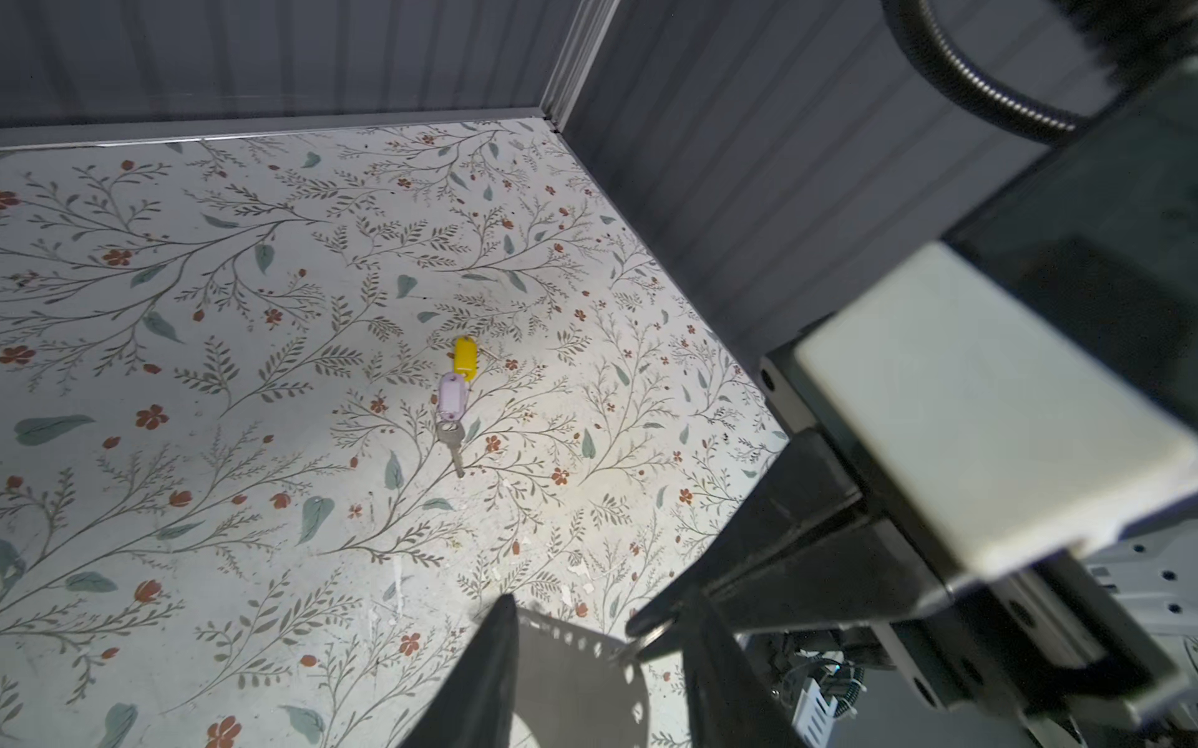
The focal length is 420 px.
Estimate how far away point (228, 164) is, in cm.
40.5
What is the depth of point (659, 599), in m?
0.126
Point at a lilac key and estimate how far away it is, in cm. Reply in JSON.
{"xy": [455, 391], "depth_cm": 41.2}
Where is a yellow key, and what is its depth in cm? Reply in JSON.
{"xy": [468, 349], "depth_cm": 43.9}
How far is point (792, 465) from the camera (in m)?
0.115
